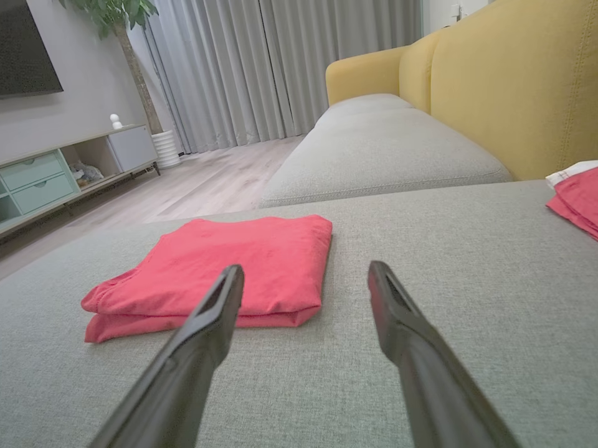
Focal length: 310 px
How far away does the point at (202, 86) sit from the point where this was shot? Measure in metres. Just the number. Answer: 3.735
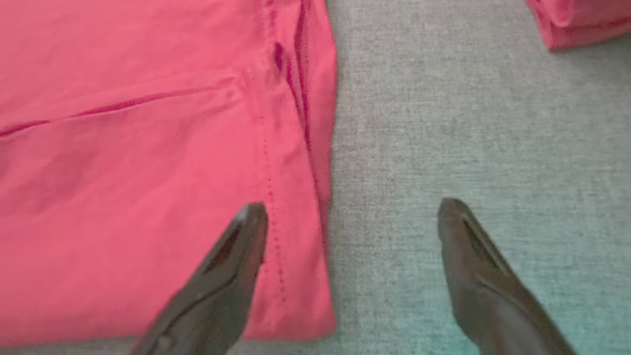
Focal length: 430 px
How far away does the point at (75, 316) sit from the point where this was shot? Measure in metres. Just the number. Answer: 0.125
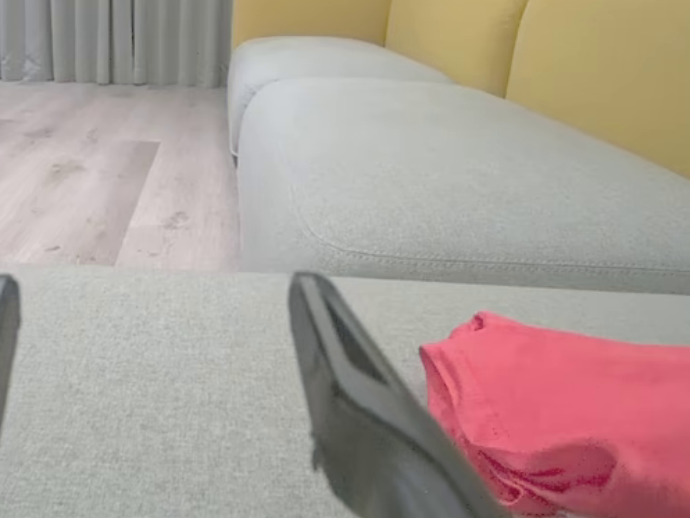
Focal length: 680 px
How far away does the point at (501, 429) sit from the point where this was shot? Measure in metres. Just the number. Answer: 0.300
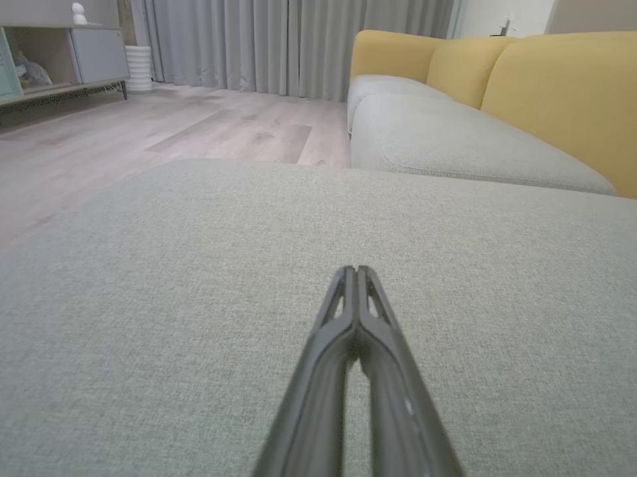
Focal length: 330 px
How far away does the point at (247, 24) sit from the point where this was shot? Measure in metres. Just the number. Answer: 3.272
